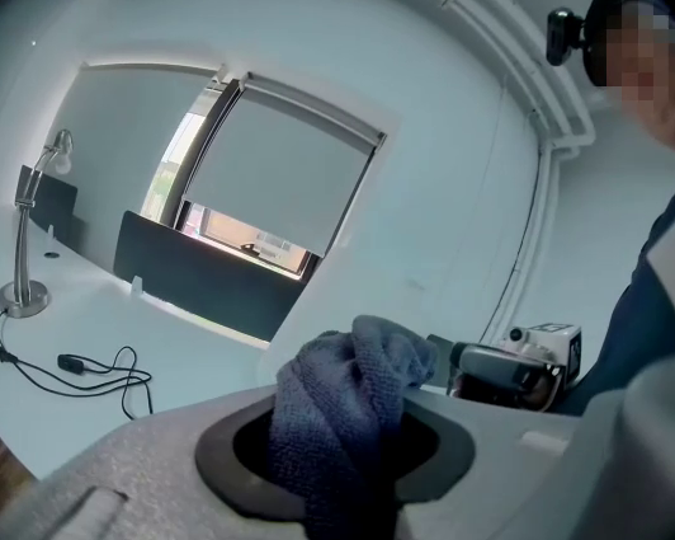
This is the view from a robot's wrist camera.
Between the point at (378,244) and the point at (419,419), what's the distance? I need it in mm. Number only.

708

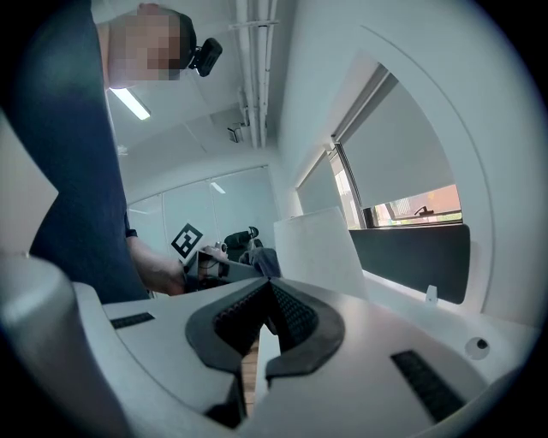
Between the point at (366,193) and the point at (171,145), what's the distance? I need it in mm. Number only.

3804

